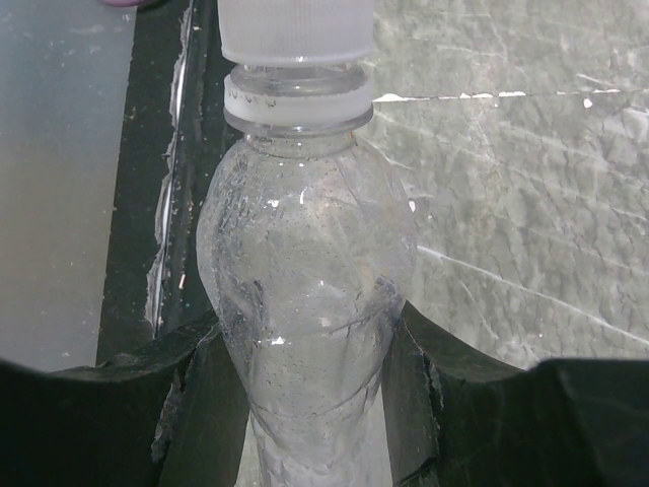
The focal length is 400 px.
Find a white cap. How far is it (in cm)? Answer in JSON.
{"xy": [265, 32], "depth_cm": 6.7}
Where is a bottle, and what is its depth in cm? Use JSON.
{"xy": [305, 237], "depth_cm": 8.2}
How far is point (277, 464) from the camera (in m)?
0.118
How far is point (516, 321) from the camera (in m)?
0.270
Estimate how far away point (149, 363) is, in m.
0.073
